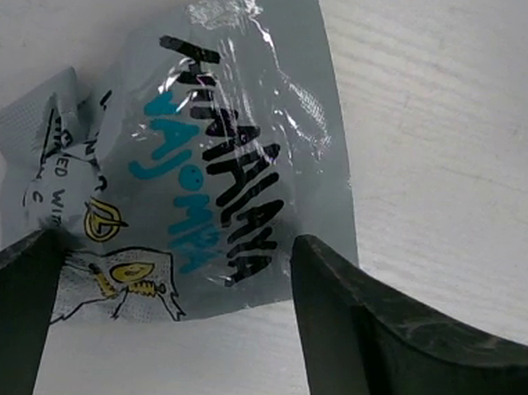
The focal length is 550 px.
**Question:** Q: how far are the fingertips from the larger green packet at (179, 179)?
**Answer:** 2.8 cm.

